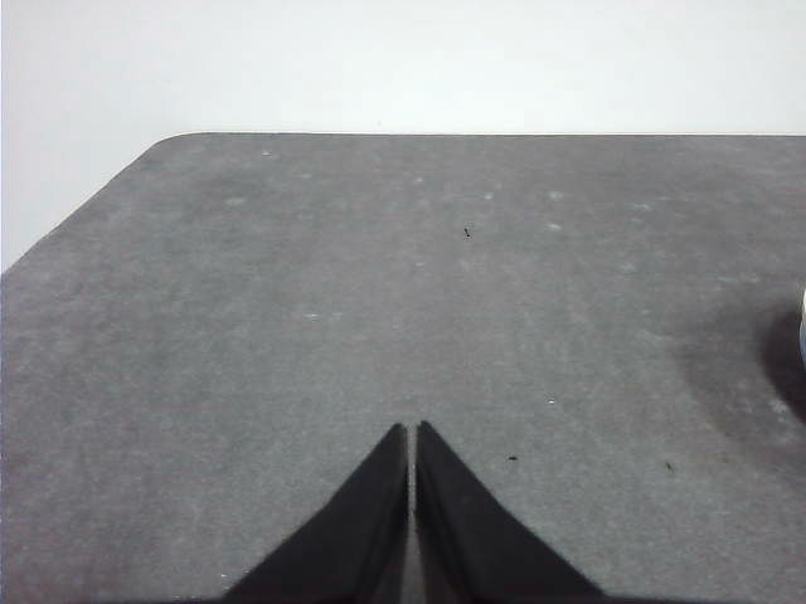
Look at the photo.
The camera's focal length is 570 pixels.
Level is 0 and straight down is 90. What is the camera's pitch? approx. 33°
